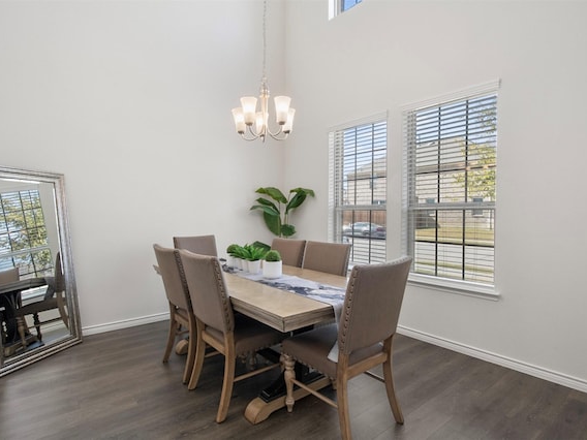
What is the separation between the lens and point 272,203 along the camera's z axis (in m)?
4.89

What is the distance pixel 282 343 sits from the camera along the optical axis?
218cm

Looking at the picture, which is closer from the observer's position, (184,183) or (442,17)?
(442,17)

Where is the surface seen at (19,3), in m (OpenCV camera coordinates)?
(-2.54, -2.00, 3.15)

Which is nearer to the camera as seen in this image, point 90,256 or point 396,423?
point 396,423

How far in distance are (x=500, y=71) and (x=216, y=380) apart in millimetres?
3386

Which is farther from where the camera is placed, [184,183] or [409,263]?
[184,183]

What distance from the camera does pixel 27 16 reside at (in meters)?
3.19

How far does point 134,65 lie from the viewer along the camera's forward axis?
3833mm

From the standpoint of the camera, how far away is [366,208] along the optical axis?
4.17 meters

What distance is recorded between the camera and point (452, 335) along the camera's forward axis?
10.8 ft

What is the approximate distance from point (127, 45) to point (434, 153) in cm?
348

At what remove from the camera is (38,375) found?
266 cm

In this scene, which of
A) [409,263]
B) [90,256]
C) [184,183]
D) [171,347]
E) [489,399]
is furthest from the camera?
[184,183]

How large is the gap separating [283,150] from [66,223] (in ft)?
9.86

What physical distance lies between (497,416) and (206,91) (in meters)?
4.34

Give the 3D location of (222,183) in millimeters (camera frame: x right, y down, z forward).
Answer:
(-941, -486, 4561)

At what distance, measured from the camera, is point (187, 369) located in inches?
100

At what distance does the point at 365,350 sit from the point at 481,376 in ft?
4.49

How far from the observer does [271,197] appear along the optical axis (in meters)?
4.96

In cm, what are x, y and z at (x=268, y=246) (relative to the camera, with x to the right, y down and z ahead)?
(-35, 36, 476)

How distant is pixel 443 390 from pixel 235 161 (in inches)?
138

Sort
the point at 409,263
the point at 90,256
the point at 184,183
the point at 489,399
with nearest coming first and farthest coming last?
the point at 409,263 < the point at 489,399 < the point at 90,256 < the point at 184,183
